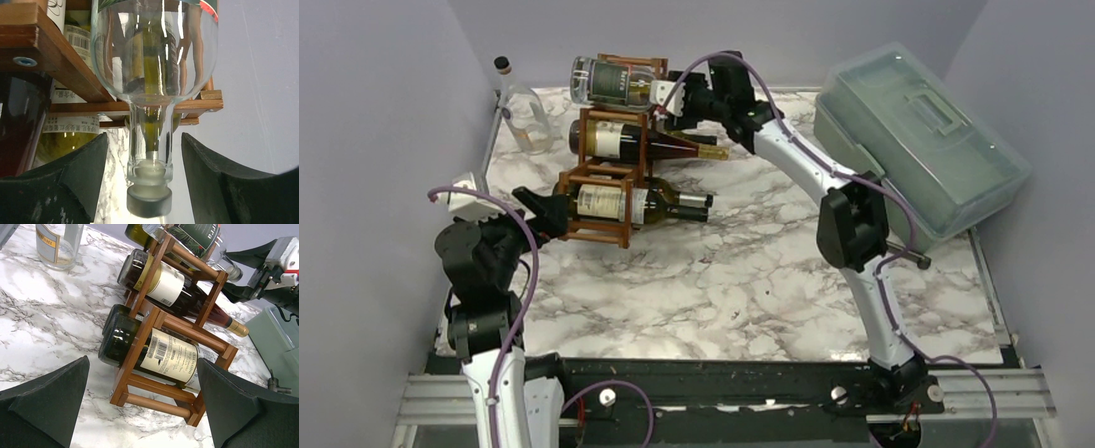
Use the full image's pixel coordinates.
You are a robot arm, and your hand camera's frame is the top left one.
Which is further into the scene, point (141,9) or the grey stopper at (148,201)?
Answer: The grey stopper at (148,201)
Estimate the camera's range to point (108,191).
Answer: About 33.5 centimetres
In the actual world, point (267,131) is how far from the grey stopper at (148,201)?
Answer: About 26.4 centimetres
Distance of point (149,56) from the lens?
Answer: About 10.4 centimetres
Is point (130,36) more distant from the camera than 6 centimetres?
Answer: Yep
